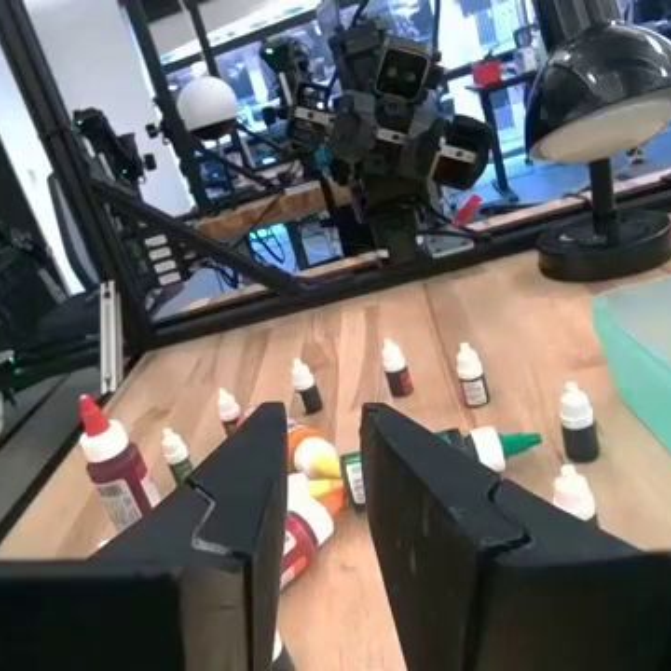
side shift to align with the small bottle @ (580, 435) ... right by 6.5 inches
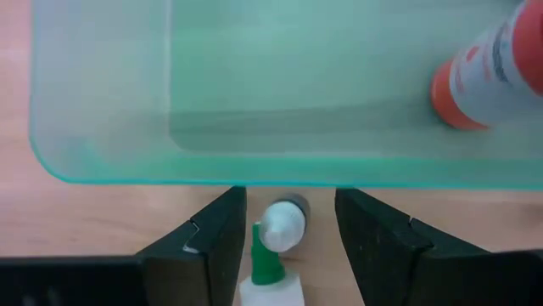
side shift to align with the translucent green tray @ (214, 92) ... left by 1.6 inches
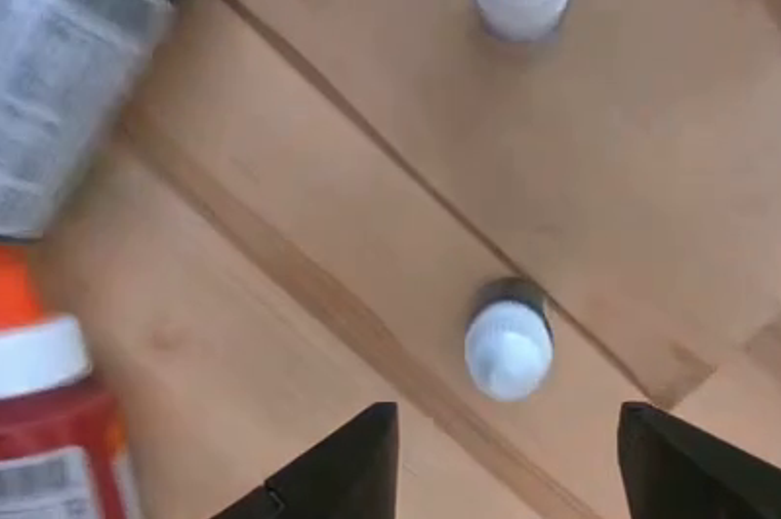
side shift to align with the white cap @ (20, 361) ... left by 4.5 inches
